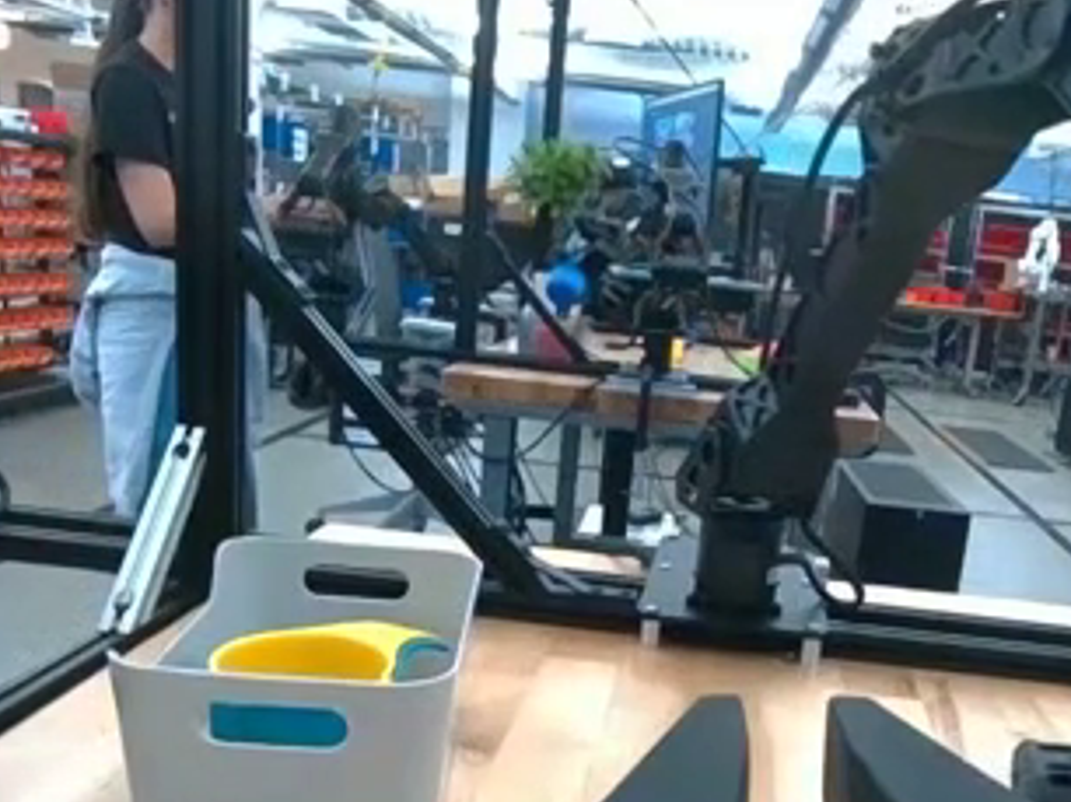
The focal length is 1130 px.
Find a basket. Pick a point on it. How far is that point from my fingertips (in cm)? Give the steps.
Where the fingertips would meet: at (787, 762), depth ≈ 10.9 cm
Basket: at (306, 754), depth ≈ 43.5 cm
Forward = object depth - fingertip depth = 43.5 - 10.9 = 32.6 cm
Right of the fingertips ≈ -15.5 cm
Down from the fingertips ≈ 5.3 cm
Straight-line distance = √(forward² + right² + down²) = √(32.6² + (-15.5)² + 5.3²) = 36.5 cm
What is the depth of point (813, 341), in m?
0.658
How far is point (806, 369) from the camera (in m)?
0.670
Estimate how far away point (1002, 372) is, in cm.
500.3
